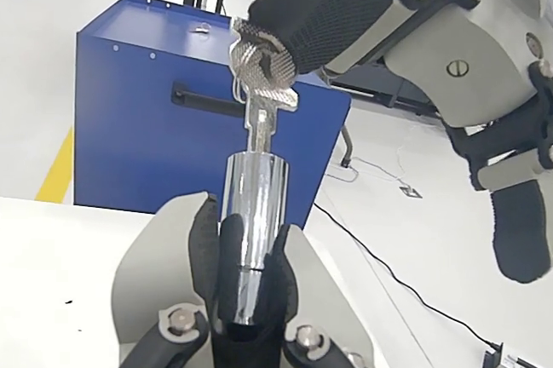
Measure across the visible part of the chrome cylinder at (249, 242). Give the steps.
Real size ≈ 5.2 cm
Edge pixels: (241, 324), (259, 152)
Apparent size = √((259 - 241)² + (324 - 152)²) = 173 px
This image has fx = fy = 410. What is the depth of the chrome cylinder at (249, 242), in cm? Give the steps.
Depth = focal length × real size / apparent size = 410 × 5.2 / 173 = 12.3 cm
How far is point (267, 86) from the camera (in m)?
0.141
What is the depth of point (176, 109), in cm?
59.4
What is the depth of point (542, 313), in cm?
185.7
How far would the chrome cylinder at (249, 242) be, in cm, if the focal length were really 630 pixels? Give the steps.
Depth = focal length × real size / apparent size = 630 × 5.2 / 173 = 18.9 cm
